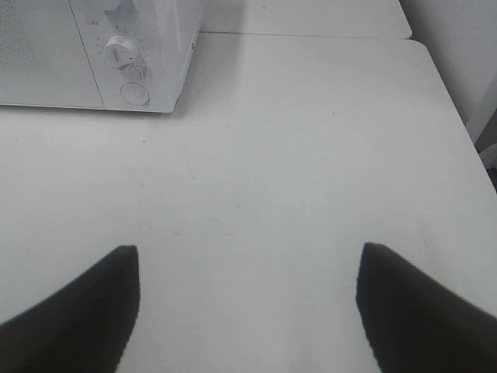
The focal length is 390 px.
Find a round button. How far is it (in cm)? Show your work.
Location: (135, 93)
Edge pixels: (121, 94), (148, 94)
Span in pixels = 148 - 121 = 27 px
Actual span ≈ 3.6 cm
Distance from the camera = focal length · actual span / span in pixels = 390 · 3.6 / 27 = 52.0 cm
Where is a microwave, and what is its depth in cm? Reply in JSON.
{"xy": [106, 54], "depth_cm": 44.3}
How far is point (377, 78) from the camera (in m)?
0.611
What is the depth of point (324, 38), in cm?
68.9
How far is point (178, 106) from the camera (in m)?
0.562
